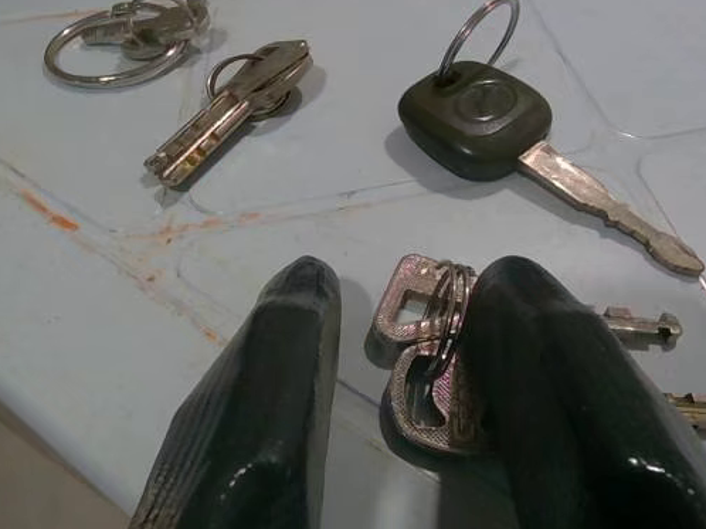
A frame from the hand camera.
The distance from the camera to the surface at (x=416, y=394) comes out to 10.1cm.
Judging by eye, the surface at (x=162, y=20) is 16.8cm from the camera.
The distance from the surface at (x=601, y=180) to the surface at (x=162, y=20) is 13.0cm.
The depth offset of the surface at (x=382, y=63) relative to the surface at (x=613, y=193) is 3.3cm.
The distance separating the surface at (x=404, y=465) and the surface at (x=477, y=261) is roughly 4.4cm.
The image puts the surface at (x=477, y=261) at a depth of 11.8cm.
The surface at (x=601, y=180) has a depth from the camera of 13.3cm.
